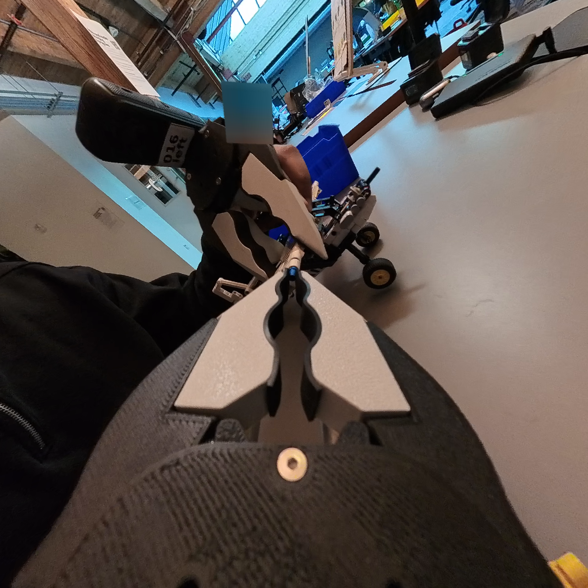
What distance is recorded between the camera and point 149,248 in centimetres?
394.9

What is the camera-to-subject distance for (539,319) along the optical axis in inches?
5.97

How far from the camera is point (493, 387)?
0.144m

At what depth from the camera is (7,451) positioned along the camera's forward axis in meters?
0.210

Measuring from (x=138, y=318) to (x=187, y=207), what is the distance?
496.7 cm

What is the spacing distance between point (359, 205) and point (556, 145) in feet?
0.661

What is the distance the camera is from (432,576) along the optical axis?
0.038 metres

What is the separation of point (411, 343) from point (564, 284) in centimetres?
9.8

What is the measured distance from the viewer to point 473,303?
0.605 ft

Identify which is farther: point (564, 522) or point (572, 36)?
point (572, 36)

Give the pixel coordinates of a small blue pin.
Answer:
[292,272]

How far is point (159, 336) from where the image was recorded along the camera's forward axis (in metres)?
0.394

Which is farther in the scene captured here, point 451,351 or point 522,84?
point 522,84

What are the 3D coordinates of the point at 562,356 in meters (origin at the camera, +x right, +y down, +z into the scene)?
(0.146, 0.034, 0.134)

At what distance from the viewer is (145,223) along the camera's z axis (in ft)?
12.721

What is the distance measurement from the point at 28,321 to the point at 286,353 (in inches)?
11.44

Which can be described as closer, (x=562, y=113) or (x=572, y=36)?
(x=562, y=113)

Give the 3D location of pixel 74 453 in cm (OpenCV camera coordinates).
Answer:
(-21.9, 15.9, 24.6)
